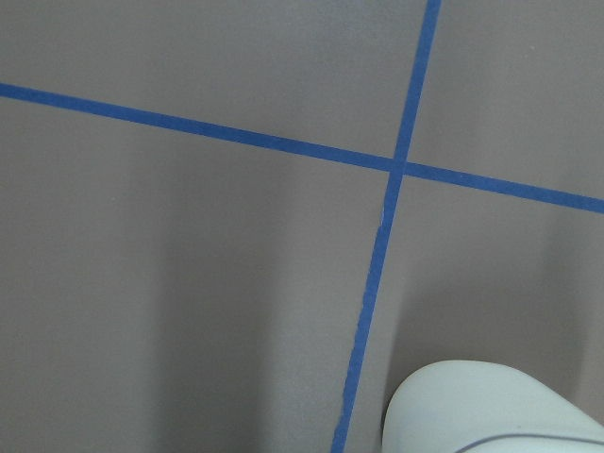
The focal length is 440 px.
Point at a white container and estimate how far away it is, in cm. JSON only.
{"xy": [456, 406], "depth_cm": 24.7}
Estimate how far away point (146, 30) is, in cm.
32.9
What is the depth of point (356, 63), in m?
0.33
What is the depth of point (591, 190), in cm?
32.4
